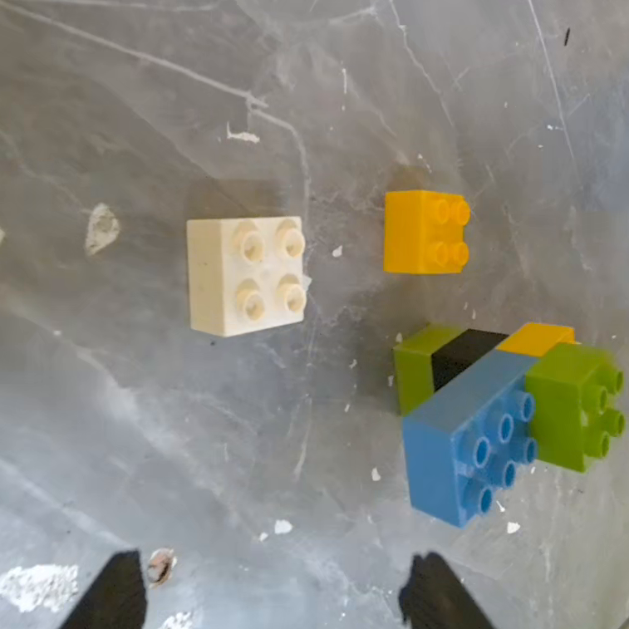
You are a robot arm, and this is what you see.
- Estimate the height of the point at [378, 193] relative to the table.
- 0.000 meters
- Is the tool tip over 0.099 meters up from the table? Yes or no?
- no
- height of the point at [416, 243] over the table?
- 0.016 meters
